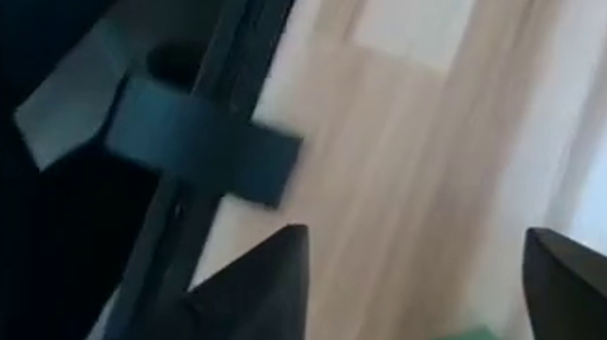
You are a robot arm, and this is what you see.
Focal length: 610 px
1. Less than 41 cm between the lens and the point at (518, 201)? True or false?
True
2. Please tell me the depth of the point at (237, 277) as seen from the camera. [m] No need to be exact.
Around 0.08 m.
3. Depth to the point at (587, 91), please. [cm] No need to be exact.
Roughly 19 cm.
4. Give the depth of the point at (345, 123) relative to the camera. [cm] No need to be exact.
Roughly 19 cm from the viewpoint.
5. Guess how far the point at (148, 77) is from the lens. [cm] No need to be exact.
About 19 cm from the camera.
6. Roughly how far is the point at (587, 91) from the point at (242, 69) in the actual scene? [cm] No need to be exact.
My estimate is 11 cm.
